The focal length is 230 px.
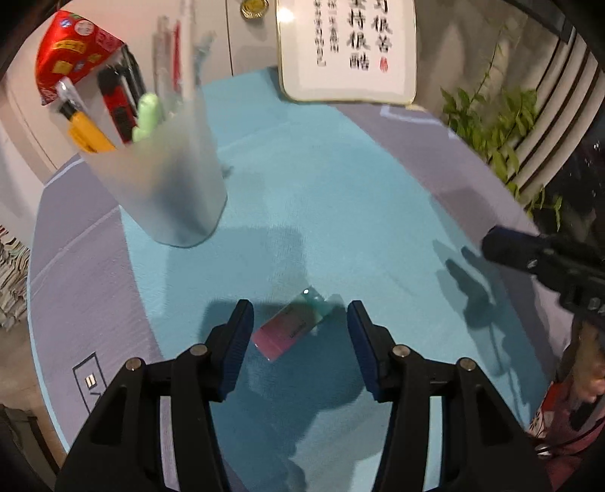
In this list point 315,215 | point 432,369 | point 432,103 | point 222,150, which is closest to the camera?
point 432,369

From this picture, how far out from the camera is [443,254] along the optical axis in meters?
0.162

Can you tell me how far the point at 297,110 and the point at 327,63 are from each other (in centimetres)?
7.4

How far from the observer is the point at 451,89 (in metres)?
0.519

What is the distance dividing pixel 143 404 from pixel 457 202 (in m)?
0.264

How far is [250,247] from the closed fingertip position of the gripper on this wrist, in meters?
0.055

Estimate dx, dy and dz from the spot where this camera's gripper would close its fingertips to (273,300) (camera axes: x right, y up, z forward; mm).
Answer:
(-18, 2, 9)

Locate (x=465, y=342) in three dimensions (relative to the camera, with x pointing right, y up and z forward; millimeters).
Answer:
(119, -70, 130)

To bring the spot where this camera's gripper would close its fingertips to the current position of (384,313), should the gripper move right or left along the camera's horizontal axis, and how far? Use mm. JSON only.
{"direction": "right", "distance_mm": 53}

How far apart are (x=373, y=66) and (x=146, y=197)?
294 millimetres

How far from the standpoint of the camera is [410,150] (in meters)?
0.217

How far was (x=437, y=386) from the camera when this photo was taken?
6.1 centimetres

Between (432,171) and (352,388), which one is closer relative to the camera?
(352,388)

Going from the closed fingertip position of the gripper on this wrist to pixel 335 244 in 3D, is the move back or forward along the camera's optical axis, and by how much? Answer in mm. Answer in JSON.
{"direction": "forward", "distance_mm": 29}

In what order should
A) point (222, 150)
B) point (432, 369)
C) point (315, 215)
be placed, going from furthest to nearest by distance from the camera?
1. point (222, 150)
2. point (315, 215)
3. point (432, 369)

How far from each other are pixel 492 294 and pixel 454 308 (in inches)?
1.98

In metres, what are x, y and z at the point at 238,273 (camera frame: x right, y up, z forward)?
(-0.042, -0.017, 0.146)

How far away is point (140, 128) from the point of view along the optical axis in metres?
0.095

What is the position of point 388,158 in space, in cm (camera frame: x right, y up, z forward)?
(8.3, 8.7, 20.6)

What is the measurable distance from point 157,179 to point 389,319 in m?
0.157

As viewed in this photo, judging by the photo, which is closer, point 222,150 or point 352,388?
point 352,388

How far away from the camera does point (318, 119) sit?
0.228 metres

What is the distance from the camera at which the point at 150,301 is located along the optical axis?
131 mm

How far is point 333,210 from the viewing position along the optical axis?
0.567 ft

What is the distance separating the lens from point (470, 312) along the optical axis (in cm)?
14.0

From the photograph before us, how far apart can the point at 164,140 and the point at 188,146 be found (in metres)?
0.018

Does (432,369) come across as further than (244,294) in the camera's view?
No
